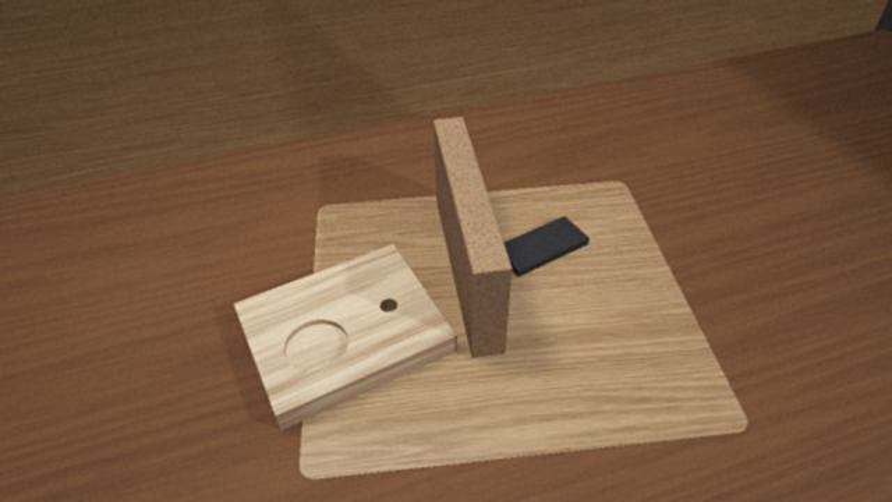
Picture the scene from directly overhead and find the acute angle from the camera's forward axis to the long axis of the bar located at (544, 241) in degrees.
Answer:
60
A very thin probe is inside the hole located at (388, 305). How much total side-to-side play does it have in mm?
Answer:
13
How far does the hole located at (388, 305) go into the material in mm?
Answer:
13
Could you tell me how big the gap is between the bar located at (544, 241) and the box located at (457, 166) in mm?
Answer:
14
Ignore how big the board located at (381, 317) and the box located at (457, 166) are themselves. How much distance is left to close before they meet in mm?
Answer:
9
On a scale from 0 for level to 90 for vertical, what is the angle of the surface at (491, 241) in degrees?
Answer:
0
